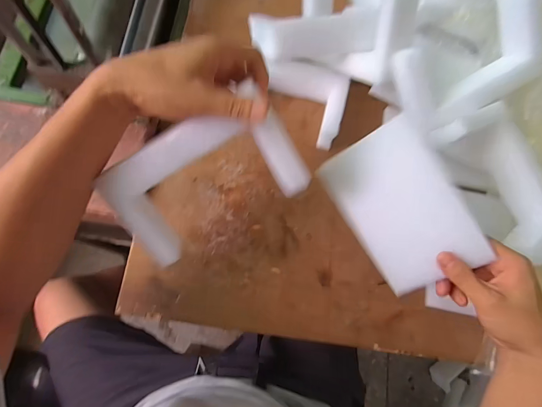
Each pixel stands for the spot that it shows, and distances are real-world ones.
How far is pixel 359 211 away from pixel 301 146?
0.182m

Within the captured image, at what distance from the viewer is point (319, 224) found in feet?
1.545

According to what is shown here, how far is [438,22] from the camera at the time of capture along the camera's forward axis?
47.3 centimetres

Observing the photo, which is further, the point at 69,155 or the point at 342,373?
the point at 342,373

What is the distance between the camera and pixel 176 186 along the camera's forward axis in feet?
1.551

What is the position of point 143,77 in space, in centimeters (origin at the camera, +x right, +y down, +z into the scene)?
(-10.1, -9.9, 24.7)

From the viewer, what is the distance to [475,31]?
472 millimetres

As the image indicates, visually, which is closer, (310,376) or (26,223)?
(26,223)

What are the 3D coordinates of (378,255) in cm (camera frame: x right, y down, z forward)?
(12.4, 6.0, 38.0)

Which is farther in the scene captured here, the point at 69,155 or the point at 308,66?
the point at 308,66

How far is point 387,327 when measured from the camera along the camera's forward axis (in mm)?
438

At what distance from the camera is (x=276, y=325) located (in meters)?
0.426

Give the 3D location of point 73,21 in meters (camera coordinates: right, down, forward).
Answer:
(-0.201, -0.185, 0.316)

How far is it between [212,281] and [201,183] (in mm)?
145

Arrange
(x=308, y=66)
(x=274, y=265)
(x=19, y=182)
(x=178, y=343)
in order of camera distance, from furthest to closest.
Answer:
(x=178, y=343) → (x=308, y=66) → (x=274, y=265) → (x=19, y=182)

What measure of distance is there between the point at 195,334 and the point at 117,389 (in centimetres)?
65.9

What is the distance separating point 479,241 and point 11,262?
43.0 centimetres

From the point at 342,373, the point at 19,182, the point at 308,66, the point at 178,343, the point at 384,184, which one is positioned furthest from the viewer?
the point at 178,343

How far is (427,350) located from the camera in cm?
42.7

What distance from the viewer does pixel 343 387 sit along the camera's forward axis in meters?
0.550

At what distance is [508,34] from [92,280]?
0.827 metres

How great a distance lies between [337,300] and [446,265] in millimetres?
152

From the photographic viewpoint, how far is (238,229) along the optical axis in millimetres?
461
